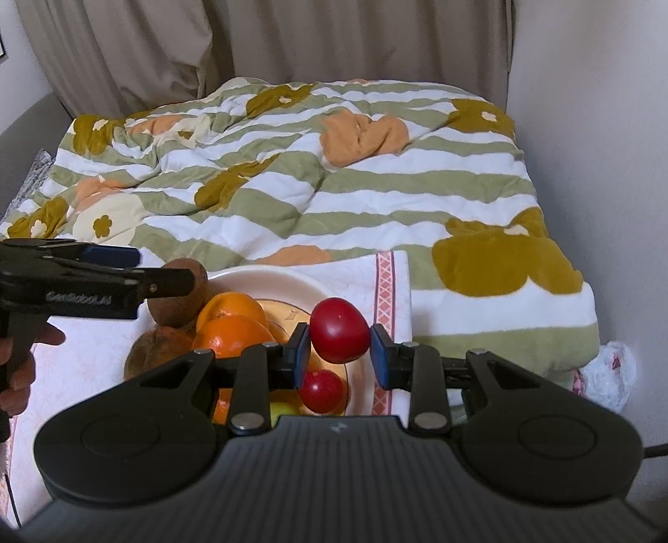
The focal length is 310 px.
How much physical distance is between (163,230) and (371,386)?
64.5 cm

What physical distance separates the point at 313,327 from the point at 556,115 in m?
0.891

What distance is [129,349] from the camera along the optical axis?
0.262m

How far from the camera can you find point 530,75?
72.4 cm

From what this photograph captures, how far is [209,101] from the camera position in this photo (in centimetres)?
102.4

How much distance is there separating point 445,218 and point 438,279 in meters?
0.159

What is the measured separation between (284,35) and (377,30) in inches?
14.55

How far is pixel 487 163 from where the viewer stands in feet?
2.042

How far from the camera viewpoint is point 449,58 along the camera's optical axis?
1010mm

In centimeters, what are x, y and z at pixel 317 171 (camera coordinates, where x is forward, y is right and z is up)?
(67.3, -4.3, 18.9)

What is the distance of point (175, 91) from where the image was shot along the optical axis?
1.102 metres

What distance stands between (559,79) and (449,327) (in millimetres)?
747

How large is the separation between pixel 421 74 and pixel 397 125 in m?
0.586

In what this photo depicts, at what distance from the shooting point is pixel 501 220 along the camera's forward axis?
52.7 cm

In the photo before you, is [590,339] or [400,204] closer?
[590,339]

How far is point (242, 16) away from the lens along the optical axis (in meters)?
0.901

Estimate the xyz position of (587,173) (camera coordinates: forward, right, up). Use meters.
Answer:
(0.542, 0.592, 0.196)

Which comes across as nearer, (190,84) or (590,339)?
(590,339)

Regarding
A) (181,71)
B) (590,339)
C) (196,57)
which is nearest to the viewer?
(590,339)

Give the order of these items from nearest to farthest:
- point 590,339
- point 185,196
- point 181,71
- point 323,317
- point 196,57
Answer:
point 323,317 → point 590,339 → point 185,196 → point 196,57 → point 181,71

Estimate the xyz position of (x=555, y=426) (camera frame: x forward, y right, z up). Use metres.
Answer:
(0.045, 0.045, -0.035)

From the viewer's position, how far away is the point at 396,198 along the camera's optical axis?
61.7cm
